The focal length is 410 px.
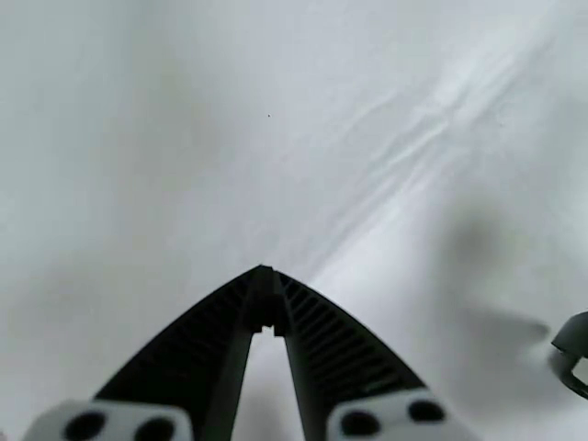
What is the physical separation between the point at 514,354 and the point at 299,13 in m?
0.241

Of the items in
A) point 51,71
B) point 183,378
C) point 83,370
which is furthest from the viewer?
point 51,71

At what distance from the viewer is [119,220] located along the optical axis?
0.784 ft

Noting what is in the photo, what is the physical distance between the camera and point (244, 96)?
0.835 feet

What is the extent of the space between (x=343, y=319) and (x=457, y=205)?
16.4 cm

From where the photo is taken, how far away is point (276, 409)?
223 millimetres

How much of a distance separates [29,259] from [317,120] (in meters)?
0.184

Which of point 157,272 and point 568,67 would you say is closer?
point 157,272

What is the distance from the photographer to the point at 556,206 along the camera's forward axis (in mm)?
248

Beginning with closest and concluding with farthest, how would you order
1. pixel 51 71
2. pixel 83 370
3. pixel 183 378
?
pixel 183 378, pixel 83 370, pixel 51 71

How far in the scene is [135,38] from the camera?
0.259m

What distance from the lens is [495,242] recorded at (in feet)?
0.796

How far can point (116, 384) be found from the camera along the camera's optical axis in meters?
0.085

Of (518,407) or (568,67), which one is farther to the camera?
(568,67)

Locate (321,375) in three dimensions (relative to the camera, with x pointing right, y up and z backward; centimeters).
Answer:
(0.6, -3.4, -9.0)

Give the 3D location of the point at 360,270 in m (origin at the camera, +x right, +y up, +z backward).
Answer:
(0.037, -0.029, -0.237)

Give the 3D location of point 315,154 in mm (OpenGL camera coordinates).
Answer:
(12, 39, -249)

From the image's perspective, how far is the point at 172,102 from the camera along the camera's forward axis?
252mm

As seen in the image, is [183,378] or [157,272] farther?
[157,272]

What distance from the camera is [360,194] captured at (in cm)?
24.6

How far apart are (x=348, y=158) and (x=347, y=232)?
1.78 inches

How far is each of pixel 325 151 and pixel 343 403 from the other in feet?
0.611

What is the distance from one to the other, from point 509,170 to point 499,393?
0.420ft
